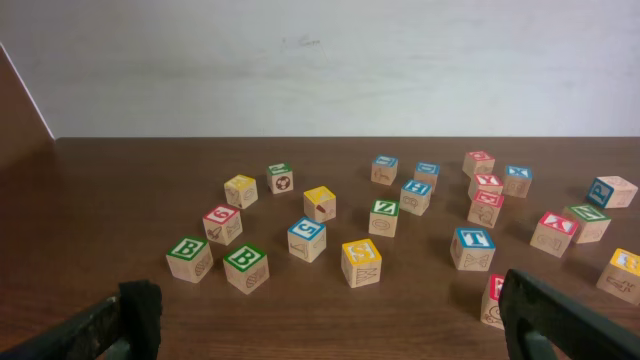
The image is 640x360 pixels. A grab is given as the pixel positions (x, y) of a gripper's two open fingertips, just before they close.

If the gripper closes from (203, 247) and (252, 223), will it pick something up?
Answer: Yes

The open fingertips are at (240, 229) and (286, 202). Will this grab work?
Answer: No

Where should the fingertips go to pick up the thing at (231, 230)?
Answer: [[197, 248], [248, 216]]

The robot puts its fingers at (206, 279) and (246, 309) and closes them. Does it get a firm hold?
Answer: No

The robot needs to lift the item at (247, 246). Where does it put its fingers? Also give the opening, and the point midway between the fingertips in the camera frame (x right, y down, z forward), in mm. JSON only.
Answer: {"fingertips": [[218, 294], [277, 260]], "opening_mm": 66, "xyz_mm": [-69, 93, 315]}

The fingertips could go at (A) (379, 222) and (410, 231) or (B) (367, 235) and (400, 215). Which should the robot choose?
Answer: B

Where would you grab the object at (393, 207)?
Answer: [[362, 220], [405, 227]]

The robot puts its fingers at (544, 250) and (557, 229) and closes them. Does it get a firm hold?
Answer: Yes

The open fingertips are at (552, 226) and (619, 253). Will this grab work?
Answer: No

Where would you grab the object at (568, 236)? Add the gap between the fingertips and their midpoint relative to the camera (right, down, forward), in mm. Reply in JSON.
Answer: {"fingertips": [[521, 227], [584, 253]], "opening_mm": 61, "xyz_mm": [251, 64, 351]}

